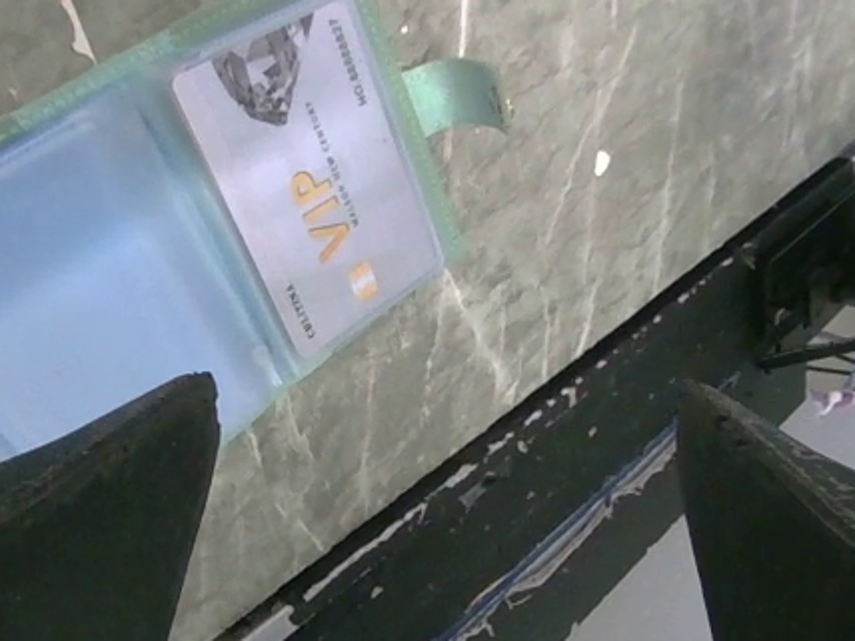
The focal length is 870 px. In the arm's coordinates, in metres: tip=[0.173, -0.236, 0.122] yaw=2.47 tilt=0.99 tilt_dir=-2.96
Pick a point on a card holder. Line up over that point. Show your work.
Card holder: pixel (34, 280)
Where the gripper would land: (175, 303)
Gap right in the image ≈ -0.032 m
Gap up in the image ≈ 0.010 m
Image right, in the arm's axes = (cos(yaw), sin(yaw)) = (cos(2.47), sin(2.47)) = (-0.783, 0.622)
Image up, in the arm's axes = (-sin(yaw), cos(yaw)) = (-0.622, -0.783)
Move = gap right × image right + gap up × image up = -0.032 × (-0.783, 0.622) + 0.010 × (-0.622, -0.783) = (0.019, -0.028) m
Target = tip + move = (0.173, -0.236) + (0.019, -0.028) = (0.192, -0.264) m
Distance to move = √(0.019² + (-0.028)²) = 0.034 m
Lined up before moving (within 0.02 m)? 0.034 ≥ 0.02, so no
